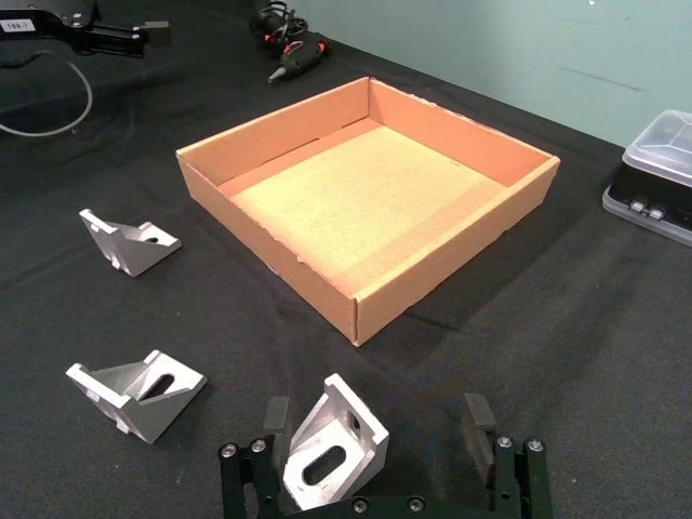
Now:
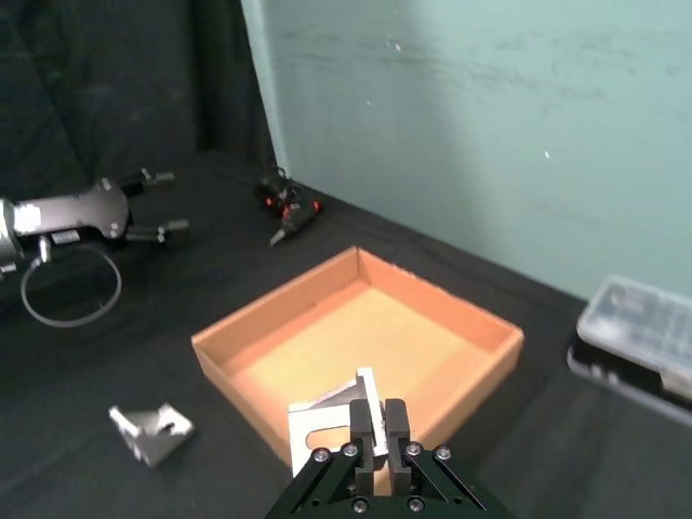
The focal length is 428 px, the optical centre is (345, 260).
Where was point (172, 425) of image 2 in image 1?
[155, 239]
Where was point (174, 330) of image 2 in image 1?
[157, 157]
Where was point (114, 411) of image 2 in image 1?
[85, 212]
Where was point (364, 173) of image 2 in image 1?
[374, 38]
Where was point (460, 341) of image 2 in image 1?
[481, 177]
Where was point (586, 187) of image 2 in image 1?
[632, 43]
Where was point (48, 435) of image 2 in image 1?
[15, 246]
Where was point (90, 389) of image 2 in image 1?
[62, 207]
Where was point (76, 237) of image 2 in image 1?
[29, 26]
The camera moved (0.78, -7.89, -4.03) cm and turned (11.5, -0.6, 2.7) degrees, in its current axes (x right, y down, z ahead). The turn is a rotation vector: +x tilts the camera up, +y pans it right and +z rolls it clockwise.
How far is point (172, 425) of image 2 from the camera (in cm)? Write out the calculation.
Same point in image 1: (155, 239)
Lens distortion: small
With the camera's turn undone = (155, 239) rotated by (-11.5, 0.6, -2.7) degrees = (159, 334)
Shift in y = 334 - 425 = -91 px
Pixels from centre = 334 - 260 = 74 px
Depth = (focal length * move down - pixels from centre * move ahead) / shift = (428 * (-7.89) - 74 * (-4.03)) / (-91) = (-3376.92 - (-298.22)) / (-91) = -3078.7 / (-91) = 33.8 cm
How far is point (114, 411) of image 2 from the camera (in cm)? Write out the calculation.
Same point in image 1: (85, 212)
Lens distortion: small
With the camera's turn undone = (85, 212) rotated by (-11.5, 0.6, -2.7) degrees = (91, 310)
Shift in y = 310 - 411 = -101 px
Pixels from centre = 310 - 260 = 50 px
Depth = (focal length * move down - pixels from centre * move ahead) / shift = (428 * (-7.89) - 50 * (-4.03)) / (-101) = (-3376.92 - (-201.5)) / (-101) = -3175.42 / (-101) = 31.4 cm
